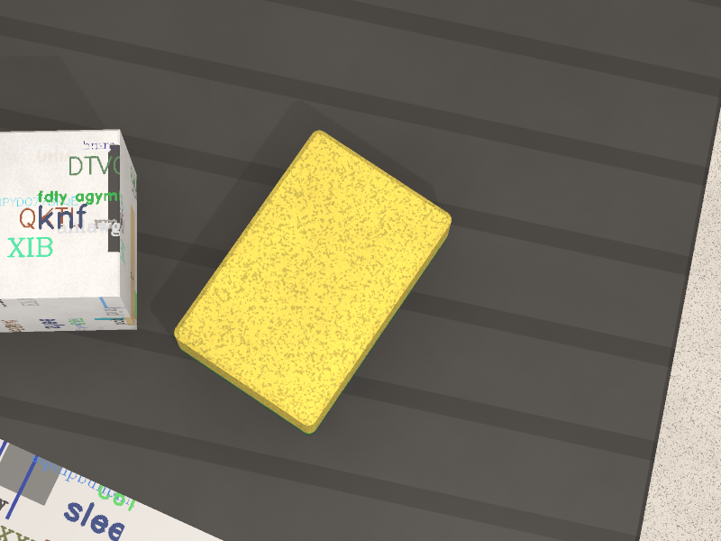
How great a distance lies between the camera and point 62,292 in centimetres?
77.9

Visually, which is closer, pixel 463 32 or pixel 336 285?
pixel 336 285

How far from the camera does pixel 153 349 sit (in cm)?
84.9

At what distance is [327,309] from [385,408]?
0.055 meters

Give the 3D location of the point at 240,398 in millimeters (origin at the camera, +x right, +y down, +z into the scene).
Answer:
(-50, 53, 845)

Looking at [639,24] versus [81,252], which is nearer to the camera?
[81,252]

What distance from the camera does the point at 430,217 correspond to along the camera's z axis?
82.7 cm

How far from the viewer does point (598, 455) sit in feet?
2.764

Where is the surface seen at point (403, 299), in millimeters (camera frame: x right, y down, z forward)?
(18, 12, 842)

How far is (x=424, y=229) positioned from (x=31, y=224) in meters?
0.160

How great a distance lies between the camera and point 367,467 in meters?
0.840

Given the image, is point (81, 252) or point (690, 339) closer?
point (81, 252)

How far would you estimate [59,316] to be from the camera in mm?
816

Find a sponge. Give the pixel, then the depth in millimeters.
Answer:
(313, 282), 821 millimeters

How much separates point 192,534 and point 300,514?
0.149 ft

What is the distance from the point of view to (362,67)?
0.876 m

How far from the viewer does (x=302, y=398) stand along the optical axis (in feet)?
2.661

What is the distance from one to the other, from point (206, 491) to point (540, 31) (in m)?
0.246
